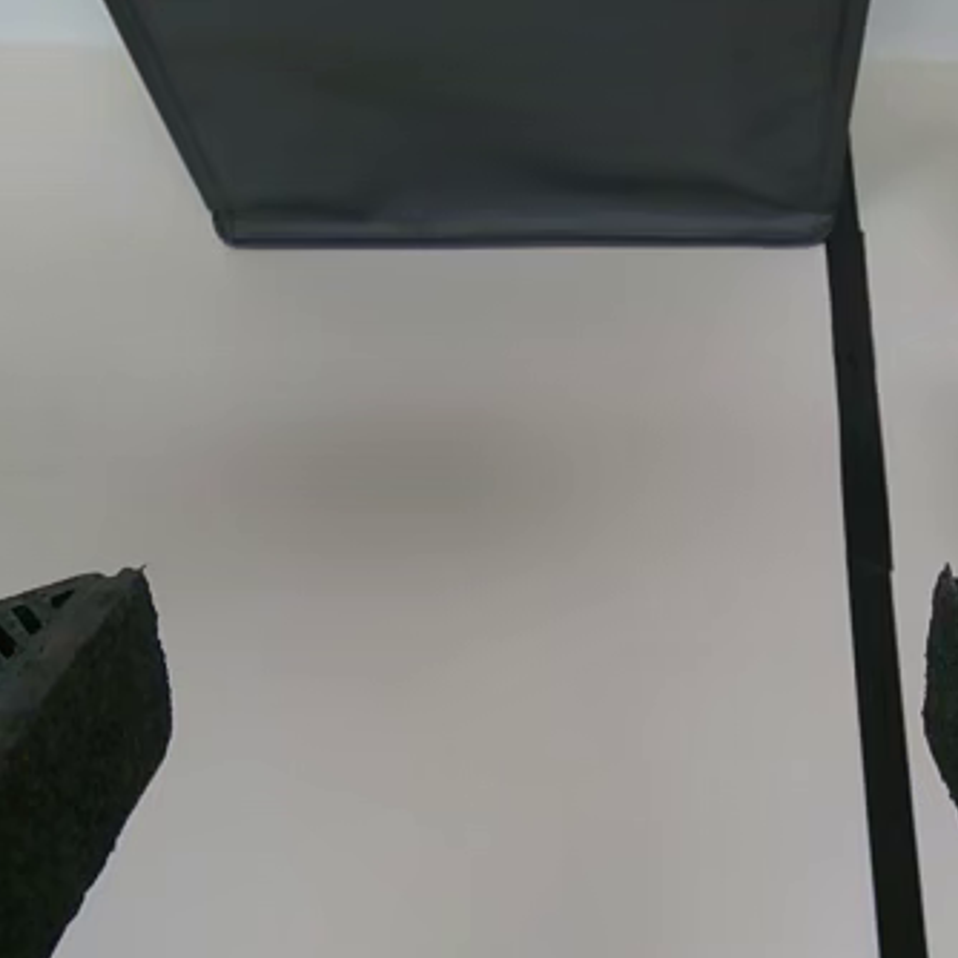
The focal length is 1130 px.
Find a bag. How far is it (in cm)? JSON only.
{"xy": [400, 41], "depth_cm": 42.8}
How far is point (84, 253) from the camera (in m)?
0.532
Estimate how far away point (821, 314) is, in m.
0.524
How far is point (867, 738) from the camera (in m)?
0.442
